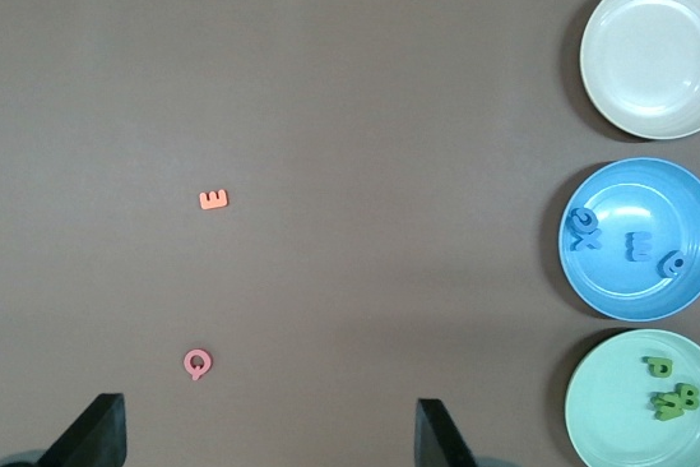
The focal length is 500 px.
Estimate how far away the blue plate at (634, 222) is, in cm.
60.8
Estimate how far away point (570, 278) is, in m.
0.594
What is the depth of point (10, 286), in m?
0.617
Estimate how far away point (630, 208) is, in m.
0.609
